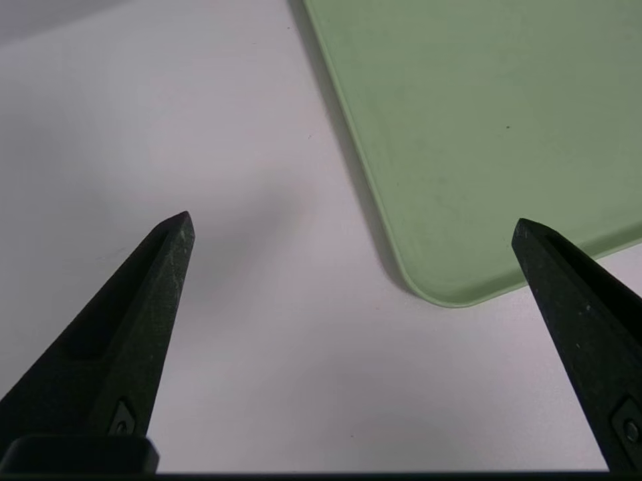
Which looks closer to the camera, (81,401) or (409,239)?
(81,401)

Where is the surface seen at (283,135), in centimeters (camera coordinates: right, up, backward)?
(-2.1, 5.9, -24.4)

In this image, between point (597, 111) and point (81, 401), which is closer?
point (81, 401)

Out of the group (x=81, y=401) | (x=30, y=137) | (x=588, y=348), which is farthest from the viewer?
(x=30, y=137)

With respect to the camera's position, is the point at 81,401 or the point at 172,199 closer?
the point at 81,401

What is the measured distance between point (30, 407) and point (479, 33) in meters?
0.267

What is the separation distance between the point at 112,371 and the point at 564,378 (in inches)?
10.46

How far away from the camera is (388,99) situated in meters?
0.244

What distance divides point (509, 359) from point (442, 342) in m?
0.042

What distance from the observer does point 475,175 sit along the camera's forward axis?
0.248m

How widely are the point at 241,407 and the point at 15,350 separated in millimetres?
132

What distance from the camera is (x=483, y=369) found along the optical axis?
10.00 inches

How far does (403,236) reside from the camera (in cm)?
24.7

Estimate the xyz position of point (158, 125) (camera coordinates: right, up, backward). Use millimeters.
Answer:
(-91, 65, -241)

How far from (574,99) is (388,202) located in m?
0.123

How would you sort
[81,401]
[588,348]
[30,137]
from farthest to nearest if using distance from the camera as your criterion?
[30,137] > [588,348] > [81,401]

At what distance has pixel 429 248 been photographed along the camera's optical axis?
0.248m

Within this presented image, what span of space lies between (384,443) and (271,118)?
201 mm

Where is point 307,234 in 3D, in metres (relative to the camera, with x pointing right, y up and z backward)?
(-0.007, 0.003, -0.247)

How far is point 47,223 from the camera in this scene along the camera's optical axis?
240 millimetres

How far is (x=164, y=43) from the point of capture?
240mm

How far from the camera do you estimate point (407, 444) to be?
0.254 meters

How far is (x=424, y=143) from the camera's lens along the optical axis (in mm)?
246
